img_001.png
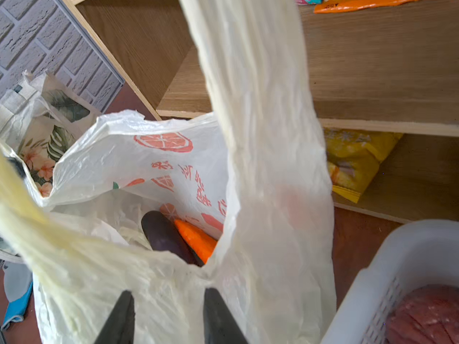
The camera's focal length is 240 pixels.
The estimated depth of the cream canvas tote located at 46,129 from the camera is 0.300 m.
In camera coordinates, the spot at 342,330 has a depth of 0.210 m.
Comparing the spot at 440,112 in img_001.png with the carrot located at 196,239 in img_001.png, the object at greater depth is the carrot located at 196,239 in img_001.png.
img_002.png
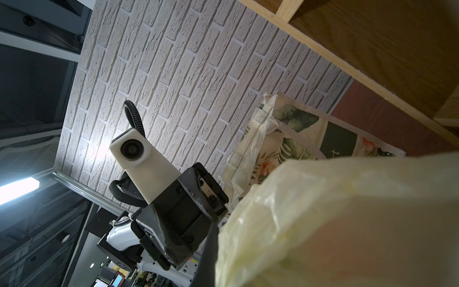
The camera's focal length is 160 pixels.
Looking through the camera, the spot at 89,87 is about 0.677 m away.
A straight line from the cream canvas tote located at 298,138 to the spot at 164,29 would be 0.620 m long.
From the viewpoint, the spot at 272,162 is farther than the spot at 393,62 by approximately 0.164 m.
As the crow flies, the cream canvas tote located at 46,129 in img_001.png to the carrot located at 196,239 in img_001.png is 0.263 m.
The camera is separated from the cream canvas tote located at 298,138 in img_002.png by 0.272 m.
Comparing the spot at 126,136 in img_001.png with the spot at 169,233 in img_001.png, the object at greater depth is the spot at 169,233 in img_001.png.
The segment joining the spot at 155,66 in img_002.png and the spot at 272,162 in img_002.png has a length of 0.585 m.
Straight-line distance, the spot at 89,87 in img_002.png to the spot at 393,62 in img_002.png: 0.890 m.
